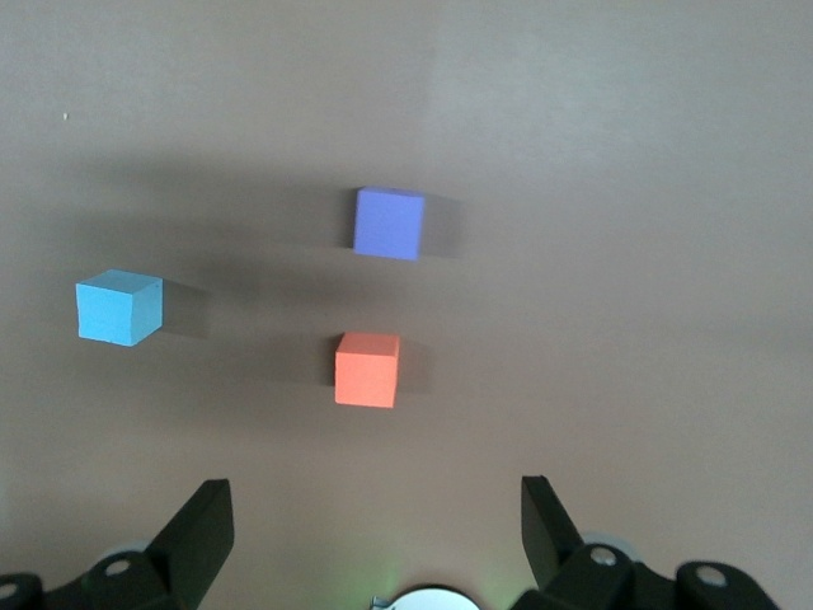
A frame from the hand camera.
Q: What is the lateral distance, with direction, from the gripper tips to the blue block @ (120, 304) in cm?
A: Left: 28.5 centimetres.
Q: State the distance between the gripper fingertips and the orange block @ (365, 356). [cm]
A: About 34.9 centimetres.
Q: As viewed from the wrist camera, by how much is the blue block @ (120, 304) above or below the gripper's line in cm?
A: Up: 2.3 centimetres.
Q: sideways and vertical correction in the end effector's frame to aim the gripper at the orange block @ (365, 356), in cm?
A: Left: 3.2 centimetres, down: 3.2 centimetres.
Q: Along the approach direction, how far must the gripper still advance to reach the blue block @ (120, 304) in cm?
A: About 34.7 centimetres.
